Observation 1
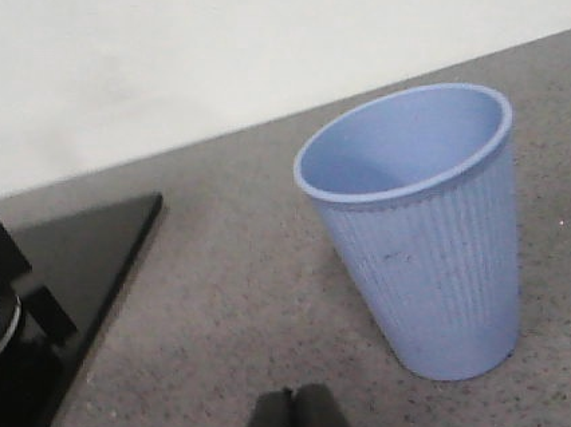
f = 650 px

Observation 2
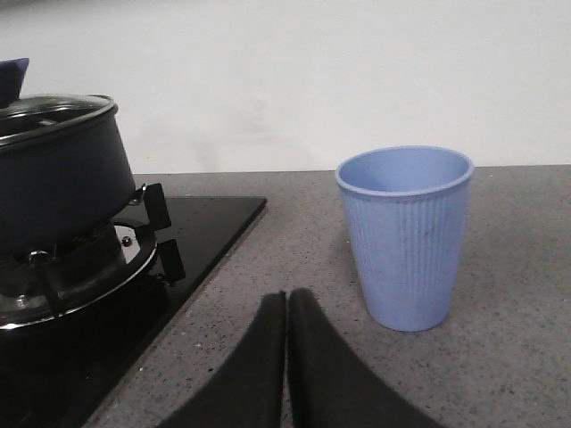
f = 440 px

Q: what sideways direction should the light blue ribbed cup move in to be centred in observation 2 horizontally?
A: Left
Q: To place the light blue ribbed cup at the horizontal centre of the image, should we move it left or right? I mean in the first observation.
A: Left
